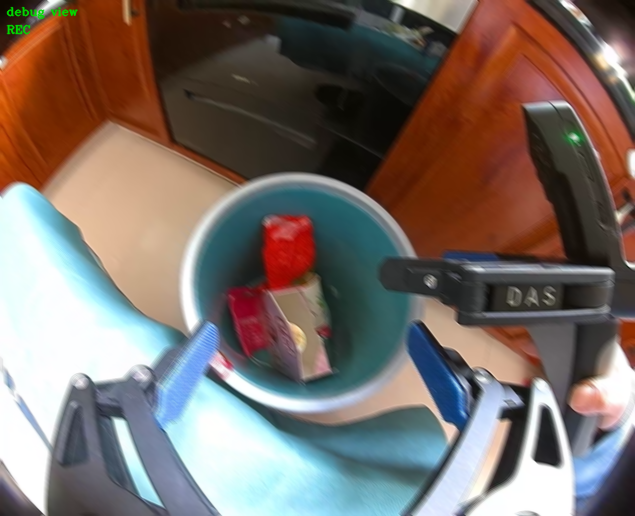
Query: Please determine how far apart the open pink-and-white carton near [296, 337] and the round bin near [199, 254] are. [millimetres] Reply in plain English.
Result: Straight-line distance, the open pink-and-white carton near [296, 337] to the round bin near [199, 254]: 125 mm.
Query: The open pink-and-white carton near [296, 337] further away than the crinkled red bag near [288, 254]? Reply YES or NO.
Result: NO
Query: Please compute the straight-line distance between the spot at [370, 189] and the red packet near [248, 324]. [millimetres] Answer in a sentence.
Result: The 3D distance between the spot at [370, 189] and the red packet near [248, 324] comes to 318 mm.
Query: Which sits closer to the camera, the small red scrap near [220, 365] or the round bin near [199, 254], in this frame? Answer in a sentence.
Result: For the small red scrap near [220, 365] versus the round bin near [199, 254], closer to the camera is the small red scrap.
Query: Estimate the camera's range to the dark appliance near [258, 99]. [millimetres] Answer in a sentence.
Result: Relative to the camera, the dark appliance near [258, 99] sits at a depth of 377 mm.
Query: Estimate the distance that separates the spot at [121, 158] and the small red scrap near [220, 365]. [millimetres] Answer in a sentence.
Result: Measured point to point, the spot at [121, 158] and the small red scrap near [220, 365] are 964 mm apart.
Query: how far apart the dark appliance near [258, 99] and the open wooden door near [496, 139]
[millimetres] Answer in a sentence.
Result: Going straight from the dark appliance near [258, 99] to the open wooden door near [496, 139] covers 398 mm.
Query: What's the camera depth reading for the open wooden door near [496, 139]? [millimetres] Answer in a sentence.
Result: The depth at the open wooden door near [496, 139] is 227 mm.
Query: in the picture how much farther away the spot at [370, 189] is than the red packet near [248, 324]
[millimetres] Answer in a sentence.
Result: Measured from the camera, the spot at [370, 189] sits behind the red packet near [248, 324] by 75 mm.
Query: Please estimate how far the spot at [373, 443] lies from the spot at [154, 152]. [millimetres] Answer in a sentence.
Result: Taking depth into account, the spot at [373, 443] and the spot at [154, 152] are 1014 mm apart.
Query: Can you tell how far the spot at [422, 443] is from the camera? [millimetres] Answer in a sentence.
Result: Along the camera's viewing axis, the spot at [422, 443] is 177 mm out.
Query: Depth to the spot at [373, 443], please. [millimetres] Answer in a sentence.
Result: From the viewpoint of this photo, the spot at [373, 443] is 185 mm away.
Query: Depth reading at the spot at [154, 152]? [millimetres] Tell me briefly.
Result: The depth at the spot at [154, 152] is 715 mm.
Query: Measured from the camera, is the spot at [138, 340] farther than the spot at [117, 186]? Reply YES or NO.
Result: NO
